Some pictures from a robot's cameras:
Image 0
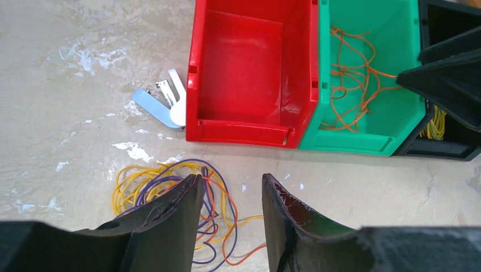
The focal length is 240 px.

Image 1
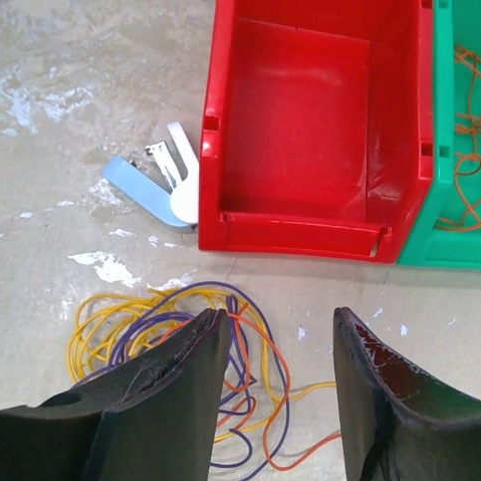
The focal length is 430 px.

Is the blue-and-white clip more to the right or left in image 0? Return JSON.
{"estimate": "left"}
